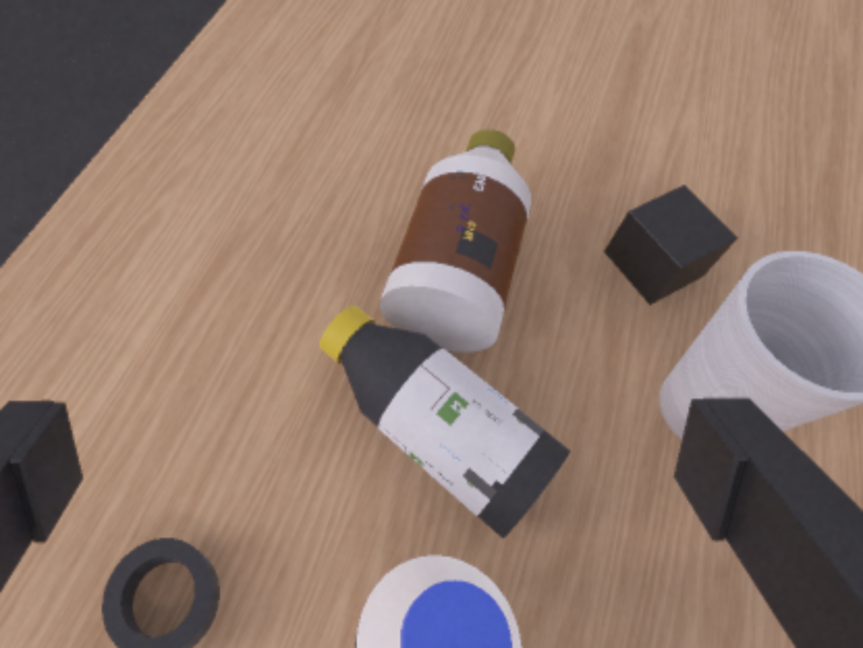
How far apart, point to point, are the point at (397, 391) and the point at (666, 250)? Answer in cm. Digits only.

17.7

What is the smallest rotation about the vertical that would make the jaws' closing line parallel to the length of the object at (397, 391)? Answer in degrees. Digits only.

42

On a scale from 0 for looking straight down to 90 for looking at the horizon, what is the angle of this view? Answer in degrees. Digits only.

28

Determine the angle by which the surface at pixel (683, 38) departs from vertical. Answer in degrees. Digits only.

90

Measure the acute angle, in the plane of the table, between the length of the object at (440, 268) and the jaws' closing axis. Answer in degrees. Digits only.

72

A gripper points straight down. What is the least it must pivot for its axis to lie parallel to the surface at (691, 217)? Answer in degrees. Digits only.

90

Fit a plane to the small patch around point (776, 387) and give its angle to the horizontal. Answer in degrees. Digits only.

85

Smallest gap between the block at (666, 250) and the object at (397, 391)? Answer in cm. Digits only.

12.2

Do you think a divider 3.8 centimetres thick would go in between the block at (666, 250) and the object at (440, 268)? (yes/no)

yes

